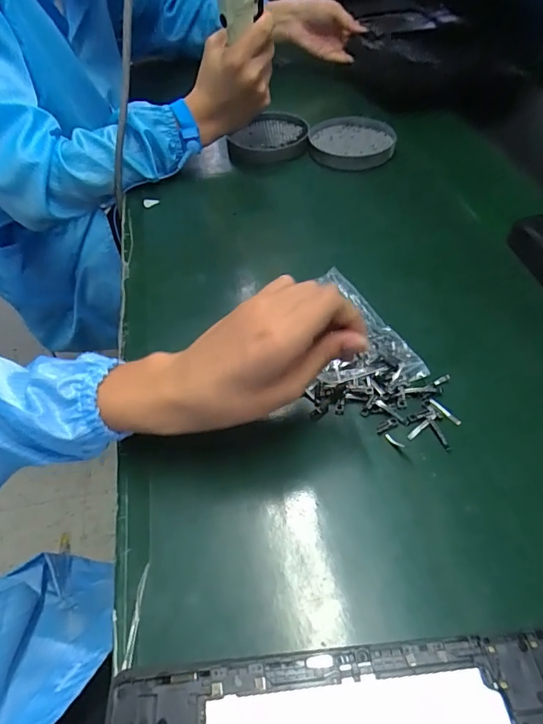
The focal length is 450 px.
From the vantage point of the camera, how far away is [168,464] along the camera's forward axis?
0.324 m

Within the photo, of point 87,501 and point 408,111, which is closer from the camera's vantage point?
point 408,111

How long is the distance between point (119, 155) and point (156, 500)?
425 millimetres

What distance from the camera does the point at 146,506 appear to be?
0.990 ft

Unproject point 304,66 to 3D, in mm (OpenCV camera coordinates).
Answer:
(58, -520, 801)

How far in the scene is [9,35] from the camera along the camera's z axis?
523mm

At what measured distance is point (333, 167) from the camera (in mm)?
591

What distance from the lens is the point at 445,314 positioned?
41.6 cm

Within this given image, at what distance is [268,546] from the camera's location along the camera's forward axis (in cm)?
28.2

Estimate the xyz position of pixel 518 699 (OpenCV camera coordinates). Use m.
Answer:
(0.114, 0.156, 0.210)

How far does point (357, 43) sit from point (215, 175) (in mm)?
343

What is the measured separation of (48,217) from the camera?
561 mm

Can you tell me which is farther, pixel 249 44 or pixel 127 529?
pixel 249 44

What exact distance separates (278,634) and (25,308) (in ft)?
2.350

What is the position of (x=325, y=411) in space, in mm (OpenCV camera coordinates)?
(41, 38, 346)

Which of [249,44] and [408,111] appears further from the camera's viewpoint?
[408,111]

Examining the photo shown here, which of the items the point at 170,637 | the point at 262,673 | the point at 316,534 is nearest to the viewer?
the point at 262,673

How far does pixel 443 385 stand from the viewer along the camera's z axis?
35.7 centimetres

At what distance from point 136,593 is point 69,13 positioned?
2.595ft

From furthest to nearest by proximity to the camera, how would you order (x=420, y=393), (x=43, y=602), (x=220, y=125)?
1. (x=220, y=125)
2. (x=43, y=602)
3. (x=420, y=393)

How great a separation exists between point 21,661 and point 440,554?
0.315 meters

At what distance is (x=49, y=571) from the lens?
418mm

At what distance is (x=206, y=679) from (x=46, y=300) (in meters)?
0.704
